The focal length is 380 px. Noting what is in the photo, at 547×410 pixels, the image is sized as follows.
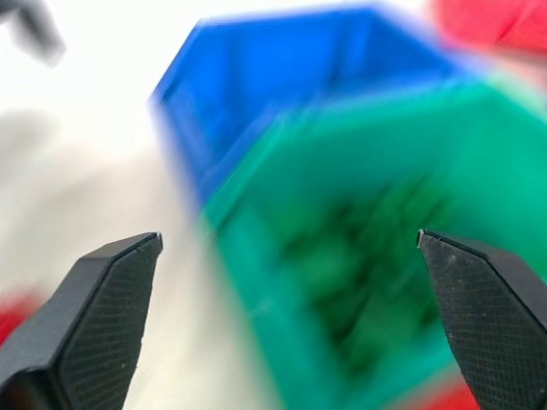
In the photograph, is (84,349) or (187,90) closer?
(84,349)

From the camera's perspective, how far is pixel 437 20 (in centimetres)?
49.4

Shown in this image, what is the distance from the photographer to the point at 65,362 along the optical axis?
0.177 ft

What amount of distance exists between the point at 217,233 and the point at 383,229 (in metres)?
0.096

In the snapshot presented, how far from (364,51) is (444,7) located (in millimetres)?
250

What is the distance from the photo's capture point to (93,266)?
7.1cm

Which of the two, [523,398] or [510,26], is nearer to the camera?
[523,398]

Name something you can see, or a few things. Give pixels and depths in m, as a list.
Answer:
- green bin (375, 270): 0.200 m

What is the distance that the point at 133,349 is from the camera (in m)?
0.079

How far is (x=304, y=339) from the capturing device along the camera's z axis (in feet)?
0.454

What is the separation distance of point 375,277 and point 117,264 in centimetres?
15.2

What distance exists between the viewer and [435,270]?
9.3cm

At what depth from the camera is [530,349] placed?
0.061 m

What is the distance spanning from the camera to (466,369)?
0.077 m

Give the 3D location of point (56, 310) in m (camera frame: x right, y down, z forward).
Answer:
(-0.035, 0.017, 0.060)

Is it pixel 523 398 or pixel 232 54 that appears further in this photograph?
pixel 232 54

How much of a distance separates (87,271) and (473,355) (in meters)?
0.078

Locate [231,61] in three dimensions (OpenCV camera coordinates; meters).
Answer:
(-0.030, -0.102, 0.272)
